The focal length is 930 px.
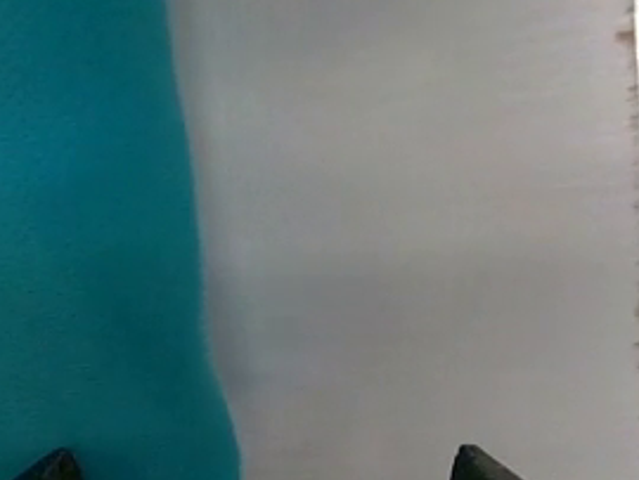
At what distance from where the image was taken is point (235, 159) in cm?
17.2

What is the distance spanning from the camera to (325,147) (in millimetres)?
169

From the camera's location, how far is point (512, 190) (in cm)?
16.4

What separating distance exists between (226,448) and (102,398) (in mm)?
26

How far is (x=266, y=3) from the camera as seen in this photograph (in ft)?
0.54

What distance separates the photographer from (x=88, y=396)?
15.9 cm

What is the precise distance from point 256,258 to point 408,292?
2.9cm

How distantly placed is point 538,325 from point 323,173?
0.05m

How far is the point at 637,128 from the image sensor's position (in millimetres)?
158

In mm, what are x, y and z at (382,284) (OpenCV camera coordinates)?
(11, 8, 172)

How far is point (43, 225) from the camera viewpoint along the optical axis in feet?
0.50

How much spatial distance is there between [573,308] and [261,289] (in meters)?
0.06

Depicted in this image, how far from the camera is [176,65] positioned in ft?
0.56

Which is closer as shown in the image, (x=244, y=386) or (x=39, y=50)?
(x=39, y=50)

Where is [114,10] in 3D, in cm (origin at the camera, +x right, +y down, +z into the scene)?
(-3.3, -3.7, 15.4)

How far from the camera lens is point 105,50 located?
0.503 feet

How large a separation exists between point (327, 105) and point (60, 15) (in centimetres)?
4.7

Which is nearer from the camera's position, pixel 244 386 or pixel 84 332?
pixel 84 332

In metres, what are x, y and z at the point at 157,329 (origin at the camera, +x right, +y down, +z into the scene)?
(-0.028, 0.015, 0.161)

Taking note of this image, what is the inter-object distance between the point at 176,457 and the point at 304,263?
43 mm
